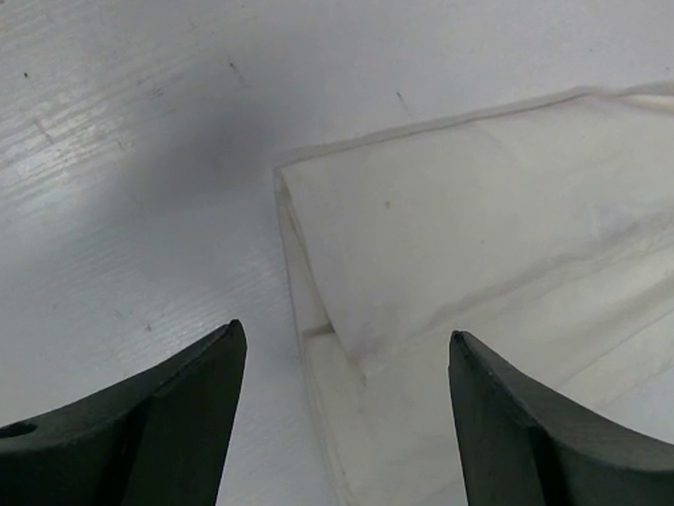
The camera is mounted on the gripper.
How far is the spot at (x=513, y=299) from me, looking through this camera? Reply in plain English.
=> I'd estimate 32.7 cm.
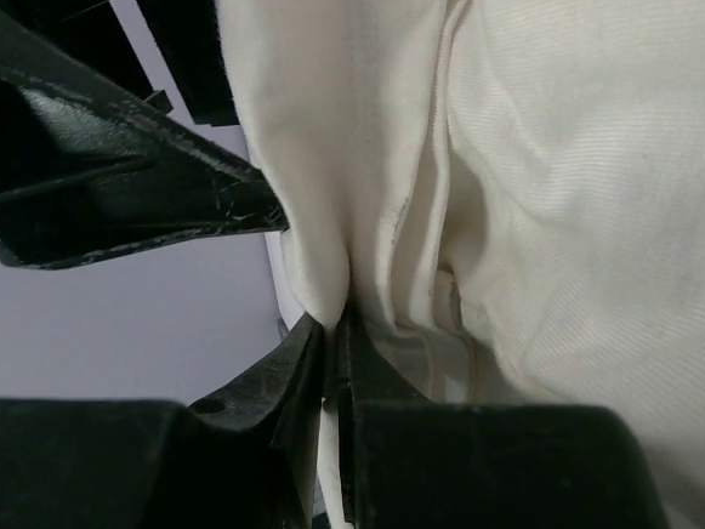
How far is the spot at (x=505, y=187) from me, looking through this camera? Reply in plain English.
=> I'd estimate 9.3 cm.
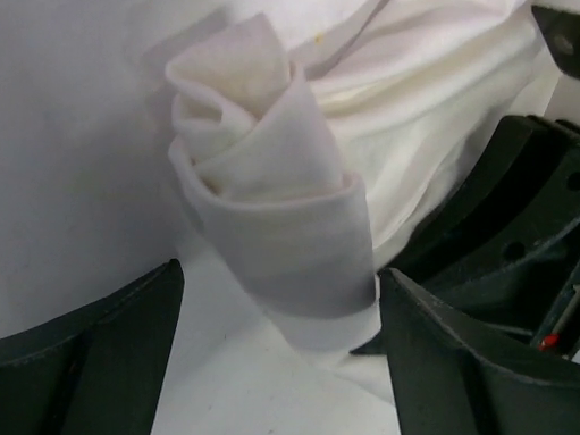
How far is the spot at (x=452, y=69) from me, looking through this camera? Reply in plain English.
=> I'd estimate 17.9 cm.
